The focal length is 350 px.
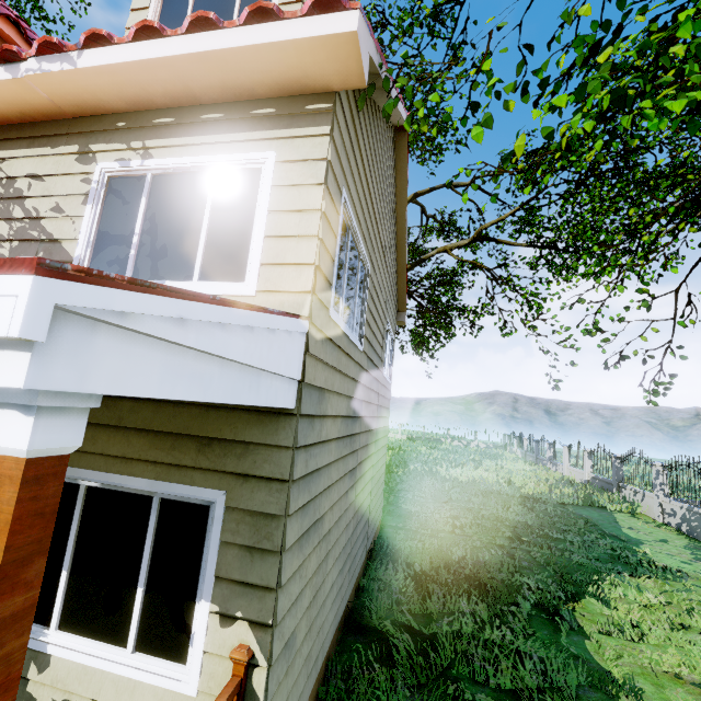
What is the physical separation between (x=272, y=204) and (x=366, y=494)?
17.8 feet

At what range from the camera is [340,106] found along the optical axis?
11.1 ft

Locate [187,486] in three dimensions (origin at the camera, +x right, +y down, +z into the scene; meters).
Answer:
(-1.30, 1.09, 2.81)

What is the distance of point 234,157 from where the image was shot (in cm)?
333

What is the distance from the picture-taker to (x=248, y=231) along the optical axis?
3215 millimetres

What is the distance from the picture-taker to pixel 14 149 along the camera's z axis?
396cm

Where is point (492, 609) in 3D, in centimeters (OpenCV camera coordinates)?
(245, 448, 606)

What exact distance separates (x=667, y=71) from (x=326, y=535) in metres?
5.86

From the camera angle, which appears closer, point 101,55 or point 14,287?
point 14,287

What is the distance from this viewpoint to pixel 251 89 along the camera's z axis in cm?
331

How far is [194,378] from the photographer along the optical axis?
1521mm

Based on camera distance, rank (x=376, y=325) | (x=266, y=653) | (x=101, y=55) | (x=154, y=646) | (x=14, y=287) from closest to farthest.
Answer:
1. (x=14, y=287)
2. (x=266, y=653)
3. (x=154, y=646)
4. (x=101, y=55)
5. (x=376, y=325)

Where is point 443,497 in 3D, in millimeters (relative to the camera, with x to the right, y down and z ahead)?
(3810, 6065, 14430)

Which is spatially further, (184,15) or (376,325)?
(376,325)

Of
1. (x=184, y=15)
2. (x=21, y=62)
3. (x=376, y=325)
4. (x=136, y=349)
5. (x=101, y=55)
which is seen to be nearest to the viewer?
(x=136, y=349)

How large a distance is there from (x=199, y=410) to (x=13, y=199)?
335cm

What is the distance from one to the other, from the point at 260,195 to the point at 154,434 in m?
2.30

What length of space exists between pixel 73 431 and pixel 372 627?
5946mm

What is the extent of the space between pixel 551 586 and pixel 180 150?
9.41m

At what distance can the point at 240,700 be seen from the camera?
239 centimetres

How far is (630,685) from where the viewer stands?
4.31m

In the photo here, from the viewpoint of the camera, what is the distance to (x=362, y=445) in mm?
5781

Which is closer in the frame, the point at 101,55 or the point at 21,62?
the point at 101,55
